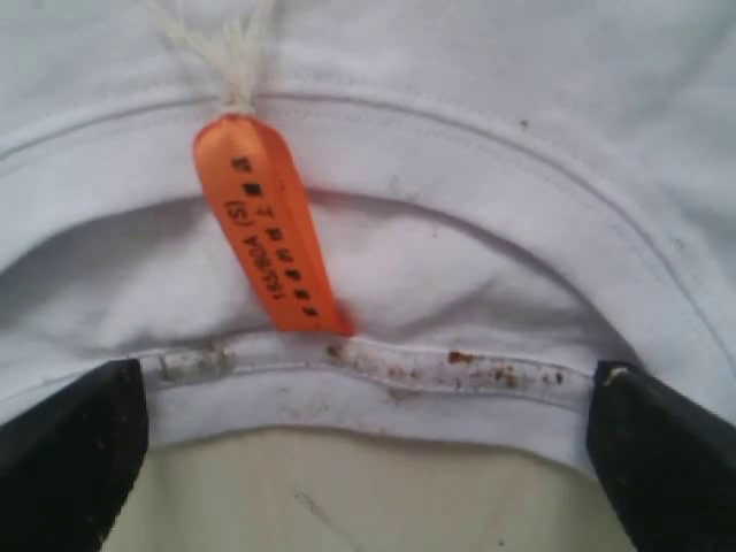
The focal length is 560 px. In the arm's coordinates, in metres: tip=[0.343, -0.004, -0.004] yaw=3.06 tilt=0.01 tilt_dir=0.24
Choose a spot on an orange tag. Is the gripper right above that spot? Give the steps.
Orange tag: at (270, 230)
Going straight down, the gripper lands at: (373, 373)
Gap right in the image ≈ -0.020 m
Gap up in the image ≈ 0.037 m
Image right, in the arm's axes = (cos(yaw), sin(yaw)) = (cos(3.06), sin(3.06)) = (-0.997, 0.082)
Image up, in the arm's axes = (-sin(yaw), cos(yaw)) = (-0.082, -0.997)
Move = gap right × image right + gap up × image up = -0.020 × (-0.997, 0.082) + 0.037 × (-0.082, -0.997) = (0.017, -0.039) m
Goal = tip + move = (0.343, -0.004) + (0.017, -0.039) = (0.360, -0.043) m
Length of the move = √(0.017² + (-0.039)²) = 0.043 m
Lined up (within 0.02 m)? 0.043 ≥ 0.02, so no
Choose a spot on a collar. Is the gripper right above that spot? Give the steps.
Collar: at (483, 391)
Going straight down, the gripper lands at: (373, 373)
Gap right in the image ≈ 0.025 m
Gap up in the image ≈ -0.004 m
Image right, in the arm's axes = (cos(yaw), sin(yaw)) = (cos(3.06), sin(3.06)) = (-0.997, 0.082)
Image up, in the arm's axes = (-sin(yaw), cos(yaw)) = (-0.082, -0.997)
Move = gap right × image right + gap up × image up = 0.025 × (-0.997, 0.082) + (-0.004) × (-0.082, -0.997) = (-0.025, 0.006) m
Goal = tip + move = (0.343, -0.004) + (-0.025, 0.006) = (0.318, 0.002) m
Length of the move = √((-0.025)² + 0.006²) = 0.026 m
Lined up (within 0.02 m)? 0.026 ≥ 0.02, so no
